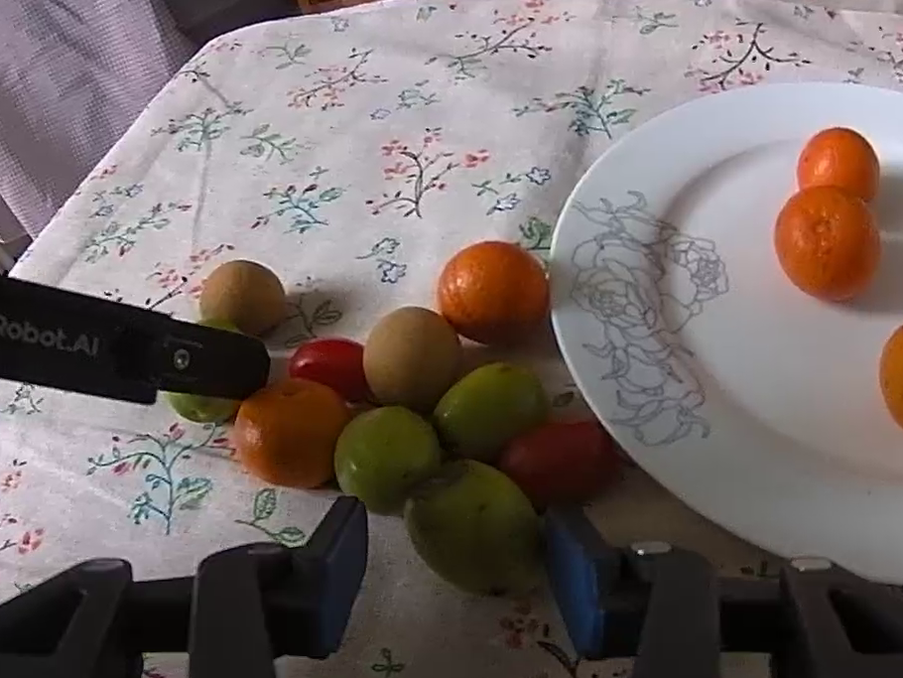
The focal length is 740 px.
- After a left-right flip of the image, is the green fruit @ (469, 518) to the right or left of the red tomato @ (331, 361)?
- Left
- So that the arms' paths don't cross, which object should the left-hand arm in the image handle, the green fruit @ (469, 518) or the red tomato @ (331, 361)?
- The red tomato
